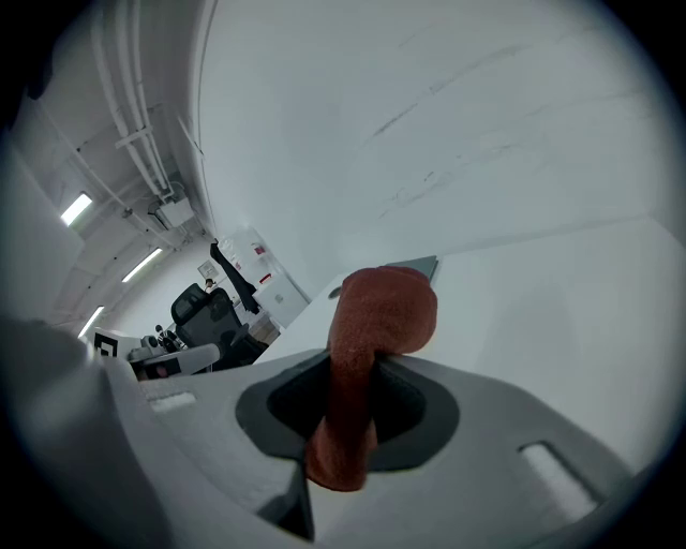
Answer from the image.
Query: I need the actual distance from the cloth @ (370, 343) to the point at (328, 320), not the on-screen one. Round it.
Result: 34 cm
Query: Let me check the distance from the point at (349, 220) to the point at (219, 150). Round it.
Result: 112 cm
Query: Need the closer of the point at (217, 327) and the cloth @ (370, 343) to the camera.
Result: the cloth @ (370, 343)
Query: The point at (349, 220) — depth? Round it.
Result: 50 cm
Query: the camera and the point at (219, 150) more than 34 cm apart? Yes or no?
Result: yes
